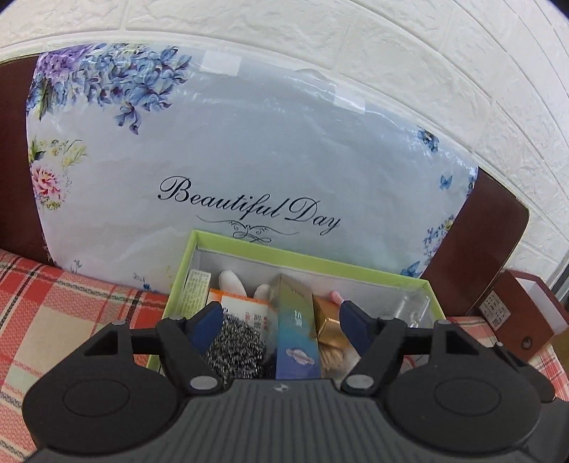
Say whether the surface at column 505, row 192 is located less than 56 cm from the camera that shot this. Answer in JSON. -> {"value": true}
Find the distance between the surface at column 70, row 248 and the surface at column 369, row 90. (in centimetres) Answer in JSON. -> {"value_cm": 35.7}
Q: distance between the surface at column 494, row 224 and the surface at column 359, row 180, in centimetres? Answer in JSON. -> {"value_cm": 24.9}
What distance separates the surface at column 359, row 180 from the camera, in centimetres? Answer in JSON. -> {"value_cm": 23.1}
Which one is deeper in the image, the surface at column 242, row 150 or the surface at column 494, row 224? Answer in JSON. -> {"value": "surface at column 494, row 224"}
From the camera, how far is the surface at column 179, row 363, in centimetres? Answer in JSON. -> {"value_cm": 6.7}
